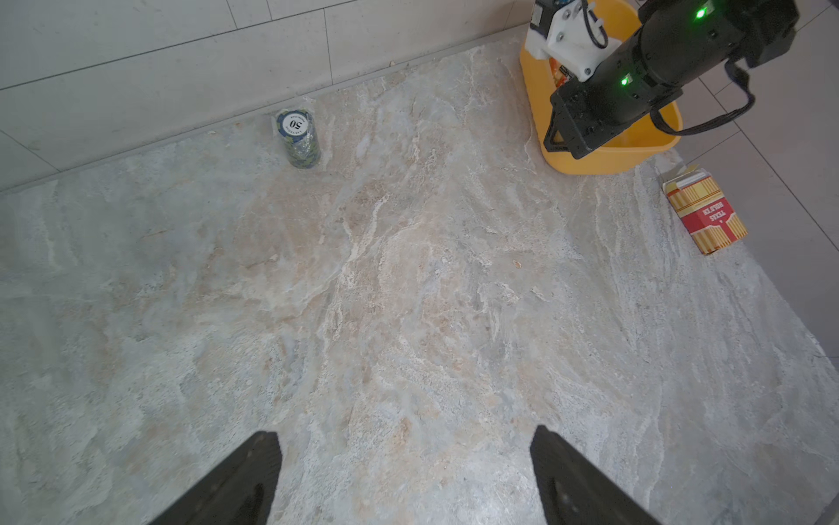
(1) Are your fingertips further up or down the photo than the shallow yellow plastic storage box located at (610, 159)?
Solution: In the photo, the fingertips appear further down.
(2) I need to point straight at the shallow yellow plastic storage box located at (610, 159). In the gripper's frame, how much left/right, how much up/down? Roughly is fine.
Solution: Move 24 centimeters to the right and 4 centimeters up.
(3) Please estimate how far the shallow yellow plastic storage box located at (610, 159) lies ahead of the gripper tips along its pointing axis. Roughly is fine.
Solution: 31 centimeters from the fingertips.
